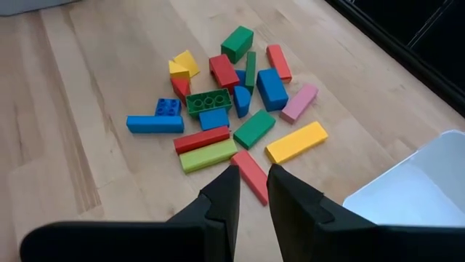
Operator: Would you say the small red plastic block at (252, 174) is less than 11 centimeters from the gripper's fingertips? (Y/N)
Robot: N
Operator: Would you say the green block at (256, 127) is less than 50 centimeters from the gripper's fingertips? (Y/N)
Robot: Y
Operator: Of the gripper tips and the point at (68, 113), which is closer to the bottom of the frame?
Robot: the gripper tips
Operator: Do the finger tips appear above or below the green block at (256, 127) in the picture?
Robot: below
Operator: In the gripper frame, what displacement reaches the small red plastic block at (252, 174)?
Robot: 1.3 centimeters right, then 10.3 centimeters down, then 17.0 centimeters forward
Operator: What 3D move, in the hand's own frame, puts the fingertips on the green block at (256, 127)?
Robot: 2.1 centimeters right, then 5.8 centimeters down, then 22.3 centimeters forward
